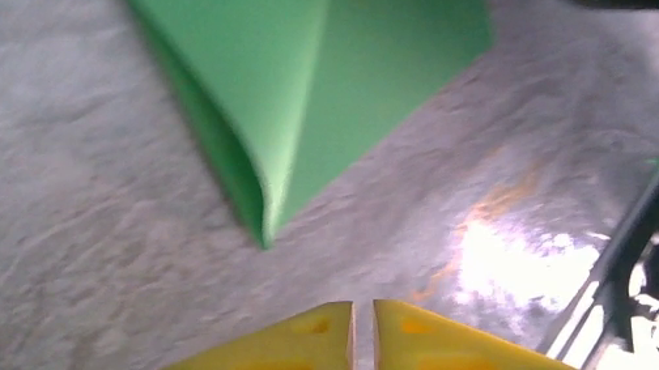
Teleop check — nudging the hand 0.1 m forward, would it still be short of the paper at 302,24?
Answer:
nope
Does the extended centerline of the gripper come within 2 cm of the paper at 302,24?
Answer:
nope
